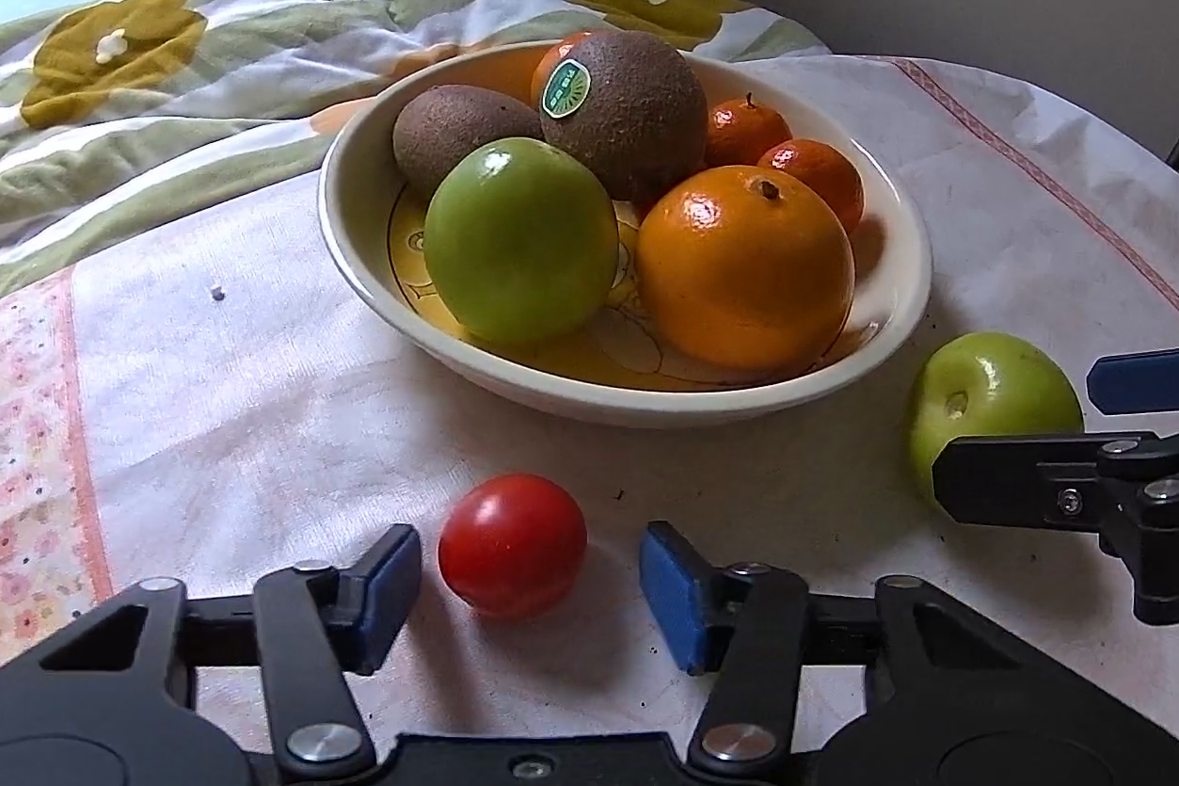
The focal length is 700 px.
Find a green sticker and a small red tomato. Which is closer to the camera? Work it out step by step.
Green sticker: pixel (566, 87), depth ≈ 19.6 cm
Small red tomato: pixel (514, 537), depth ≈ 14.5 cm
Comparison: 14.5 < 19.6
Closer to the camera: small red tomato
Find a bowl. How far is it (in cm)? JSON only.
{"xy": [602, 362], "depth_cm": 20.0}
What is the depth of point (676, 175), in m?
0.19
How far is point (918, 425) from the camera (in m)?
0.17
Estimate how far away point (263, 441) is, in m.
0.19
